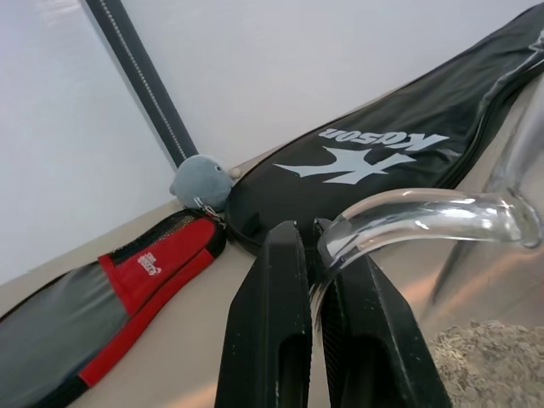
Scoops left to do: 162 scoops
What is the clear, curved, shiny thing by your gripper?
A clear glass or plastic handle
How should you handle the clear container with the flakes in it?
Grip its curved handle gently but securely and keep it level so the flakes don't spill.
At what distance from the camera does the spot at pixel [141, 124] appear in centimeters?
64.5
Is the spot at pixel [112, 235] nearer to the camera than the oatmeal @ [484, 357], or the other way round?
oatmeal @ [484, 357]
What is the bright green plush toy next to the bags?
The plush toy is greyish-blue, not green.
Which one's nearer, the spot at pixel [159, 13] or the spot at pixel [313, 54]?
spot at pixel [159, 13]
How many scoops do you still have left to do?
I have 162 scoops left to do.
